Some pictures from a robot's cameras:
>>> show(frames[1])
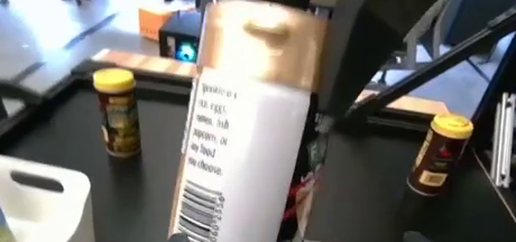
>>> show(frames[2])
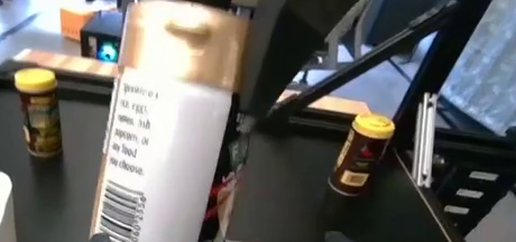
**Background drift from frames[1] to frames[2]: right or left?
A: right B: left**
B: left

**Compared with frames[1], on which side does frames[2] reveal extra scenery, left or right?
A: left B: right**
B: right

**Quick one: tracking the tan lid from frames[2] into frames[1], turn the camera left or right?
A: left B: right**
B: right

